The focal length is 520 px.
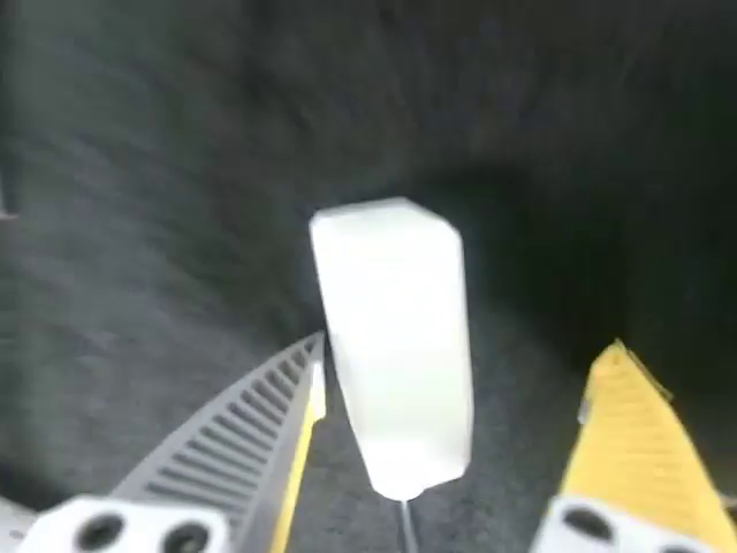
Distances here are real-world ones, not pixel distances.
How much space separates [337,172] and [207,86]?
0.099 feet

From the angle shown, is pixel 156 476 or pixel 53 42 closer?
pixel 156 476

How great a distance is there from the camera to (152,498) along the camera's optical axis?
79mm

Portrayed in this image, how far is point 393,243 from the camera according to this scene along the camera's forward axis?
10.0 cm

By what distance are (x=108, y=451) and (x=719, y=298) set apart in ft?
0.495

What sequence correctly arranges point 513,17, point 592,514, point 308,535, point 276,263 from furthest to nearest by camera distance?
point 308,535, point 276,263, point 513,17, point 592,514

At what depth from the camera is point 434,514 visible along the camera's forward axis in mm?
137

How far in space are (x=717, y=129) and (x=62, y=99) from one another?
12.7cm

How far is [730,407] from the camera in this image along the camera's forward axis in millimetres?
118

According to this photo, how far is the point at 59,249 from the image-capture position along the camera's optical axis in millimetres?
120

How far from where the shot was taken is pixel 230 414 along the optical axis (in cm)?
9.8

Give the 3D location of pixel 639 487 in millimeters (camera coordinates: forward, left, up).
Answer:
(80, -43, -33)

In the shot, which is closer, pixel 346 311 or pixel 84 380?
pixel 346 311

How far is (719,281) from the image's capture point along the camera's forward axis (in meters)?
0.108

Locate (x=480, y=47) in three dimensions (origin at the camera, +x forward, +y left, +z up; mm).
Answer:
(96, -23, 40)

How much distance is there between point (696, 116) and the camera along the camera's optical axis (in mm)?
97

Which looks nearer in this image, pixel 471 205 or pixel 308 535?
pixel 471 205

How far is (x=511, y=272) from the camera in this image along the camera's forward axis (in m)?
0.111

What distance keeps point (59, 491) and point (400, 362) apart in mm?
110

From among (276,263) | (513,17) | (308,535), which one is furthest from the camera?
(308,535)

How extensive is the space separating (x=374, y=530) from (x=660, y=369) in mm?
82

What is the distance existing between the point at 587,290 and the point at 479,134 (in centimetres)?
4.1

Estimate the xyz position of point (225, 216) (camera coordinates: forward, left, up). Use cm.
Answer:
(11.3, 2.8, 1.2)
